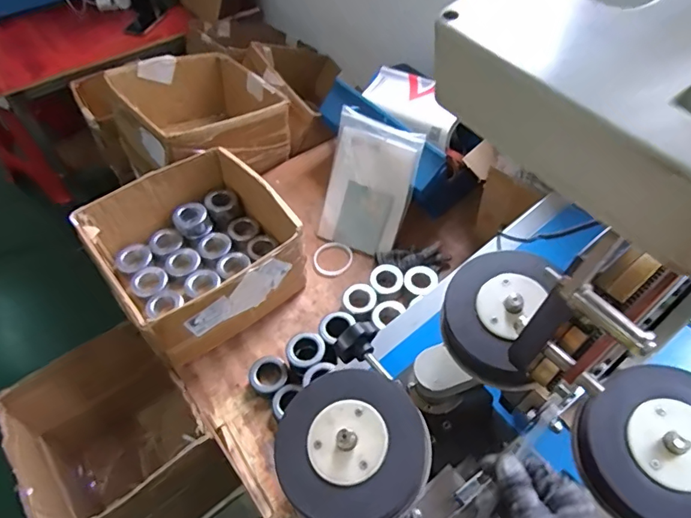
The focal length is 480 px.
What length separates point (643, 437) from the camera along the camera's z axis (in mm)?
378

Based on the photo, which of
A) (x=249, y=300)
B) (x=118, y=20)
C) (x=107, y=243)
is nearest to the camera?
(x=249, y=300)

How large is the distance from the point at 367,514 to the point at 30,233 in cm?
212.9

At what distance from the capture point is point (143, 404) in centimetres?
112.9

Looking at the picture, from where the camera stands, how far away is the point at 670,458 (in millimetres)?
369

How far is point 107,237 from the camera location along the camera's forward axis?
0.970m

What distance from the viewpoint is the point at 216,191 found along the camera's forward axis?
3.447ft

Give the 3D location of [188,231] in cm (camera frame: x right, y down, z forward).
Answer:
(-32.8, -5.9, 102.6)

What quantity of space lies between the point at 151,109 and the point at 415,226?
28.88 inches

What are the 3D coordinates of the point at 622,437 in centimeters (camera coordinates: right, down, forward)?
(22.9, 14.8, 38.2)

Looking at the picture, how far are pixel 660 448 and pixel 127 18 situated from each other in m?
1.842

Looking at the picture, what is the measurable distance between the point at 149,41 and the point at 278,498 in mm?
1421

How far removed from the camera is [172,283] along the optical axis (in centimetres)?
97.9

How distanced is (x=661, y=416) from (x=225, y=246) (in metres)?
0.835

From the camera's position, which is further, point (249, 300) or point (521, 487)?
point (249, 300)

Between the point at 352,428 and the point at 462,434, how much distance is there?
0.186m

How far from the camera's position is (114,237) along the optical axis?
977 millimetres

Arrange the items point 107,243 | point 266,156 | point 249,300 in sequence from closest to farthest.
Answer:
point 249,300
point 107,243
point 266,156

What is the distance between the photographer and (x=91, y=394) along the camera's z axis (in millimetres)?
1034

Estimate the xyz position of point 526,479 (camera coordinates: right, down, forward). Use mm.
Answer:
(143, 174, 369)

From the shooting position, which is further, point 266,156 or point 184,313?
point 266,156

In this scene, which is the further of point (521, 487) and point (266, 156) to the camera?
point (266, 156)

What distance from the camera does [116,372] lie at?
102.9 centimetres
